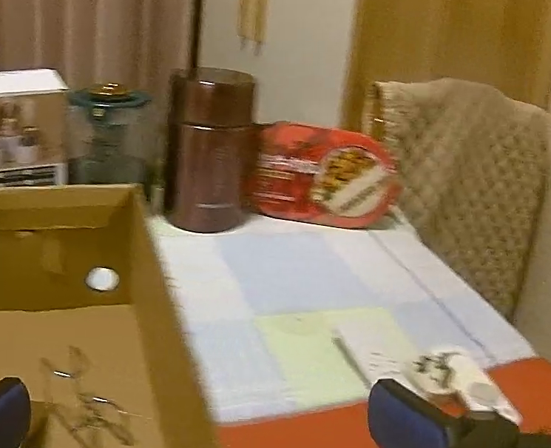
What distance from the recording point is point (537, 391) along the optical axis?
492mm

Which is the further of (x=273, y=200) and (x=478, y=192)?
(x=478, y=192)

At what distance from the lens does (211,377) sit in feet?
1.503

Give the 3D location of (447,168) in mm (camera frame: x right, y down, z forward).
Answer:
(291, -94, 897)

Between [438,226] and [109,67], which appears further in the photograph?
[109,67]

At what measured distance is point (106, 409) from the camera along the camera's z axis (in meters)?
0.398

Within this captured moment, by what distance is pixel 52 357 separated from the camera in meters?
0.440

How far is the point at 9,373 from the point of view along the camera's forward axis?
41.1 cm

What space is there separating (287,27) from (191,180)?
47.8cm

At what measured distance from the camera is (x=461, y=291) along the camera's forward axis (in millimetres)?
650

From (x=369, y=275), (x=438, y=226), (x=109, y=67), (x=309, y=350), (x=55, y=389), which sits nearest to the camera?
(x=55, y=389)

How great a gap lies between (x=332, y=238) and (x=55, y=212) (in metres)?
0.383

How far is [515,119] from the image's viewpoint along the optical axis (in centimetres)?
93.5

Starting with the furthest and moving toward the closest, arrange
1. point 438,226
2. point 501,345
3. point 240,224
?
point 438,226 > point 240,224 > point 501,345

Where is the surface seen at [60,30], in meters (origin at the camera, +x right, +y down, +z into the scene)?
(-0.573, -0.537, 1.367)

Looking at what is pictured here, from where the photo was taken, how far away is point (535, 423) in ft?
1.473

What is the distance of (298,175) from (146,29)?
3.250 ft

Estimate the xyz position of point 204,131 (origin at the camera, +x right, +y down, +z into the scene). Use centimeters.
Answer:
(-8.4, -11.1, 65.4)

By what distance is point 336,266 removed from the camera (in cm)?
66.5

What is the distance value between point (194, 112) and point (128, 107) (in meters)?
0.079

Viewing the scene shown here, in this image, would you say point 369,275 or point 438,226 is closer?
point 369,275

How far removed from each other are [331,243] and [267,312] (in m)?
0.190

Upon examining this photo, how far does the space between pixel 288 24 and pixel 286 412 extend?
0.774 meters
